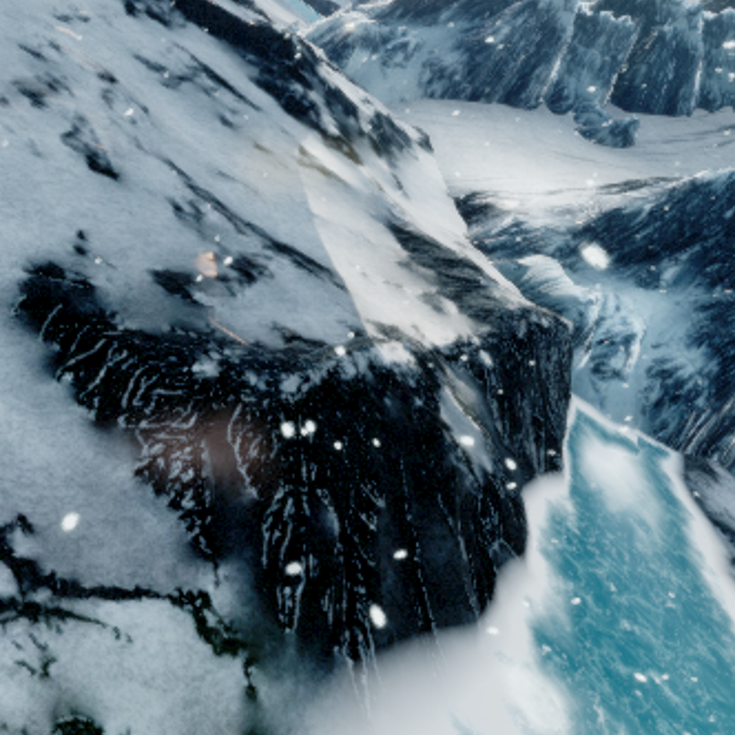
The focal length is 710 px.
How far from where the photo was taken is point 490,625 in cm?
745

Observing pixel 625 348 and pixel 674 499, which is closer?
pixel 674 499

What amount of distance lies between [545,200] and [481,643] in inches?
611

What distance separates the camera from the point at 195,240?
773 cm

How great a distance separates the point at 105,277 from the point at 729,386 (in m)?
14.7

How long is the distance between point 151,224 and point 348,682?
486 cm

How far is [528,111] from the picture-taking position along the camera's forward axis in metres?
26.8

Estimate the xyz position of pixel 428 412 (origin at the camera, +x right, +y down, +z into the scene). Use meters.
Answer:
(0.60, 0.45, 8.14)

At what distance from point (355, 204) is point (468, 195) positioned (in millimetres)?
7783

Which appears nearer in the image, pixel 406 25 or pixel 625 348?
pixel 625 348

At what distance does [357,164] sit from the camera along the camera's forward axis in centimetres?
1515

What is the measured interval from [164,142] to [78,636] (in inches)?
302

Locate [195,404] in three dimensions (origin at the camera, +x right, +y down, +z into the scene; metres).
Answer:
(-1.42, 0.28, 5.69)

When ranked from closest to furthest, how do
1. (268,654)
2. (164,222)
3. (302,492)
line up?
(268,654) < (302,492) < (164,222)

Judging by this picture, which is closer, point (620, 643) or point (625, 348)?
point (620, 643)

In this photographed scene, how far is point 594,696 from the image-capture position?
327 inches

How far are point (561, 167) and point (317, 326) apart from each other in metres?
18.1

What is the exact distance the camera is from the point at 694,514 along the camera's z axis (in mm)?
14287

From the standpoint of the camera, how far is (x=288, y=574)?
546cm

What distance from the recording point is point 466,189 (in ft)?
66.7

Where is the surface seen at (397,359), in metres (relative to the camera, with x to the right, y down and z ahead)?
(0.27, -0.13, 8.15)

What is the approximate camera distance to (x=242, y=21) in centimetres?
1561

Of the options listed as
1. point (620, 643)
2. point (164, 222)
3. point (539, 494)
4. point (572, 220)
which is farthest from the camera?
point (572, 220)
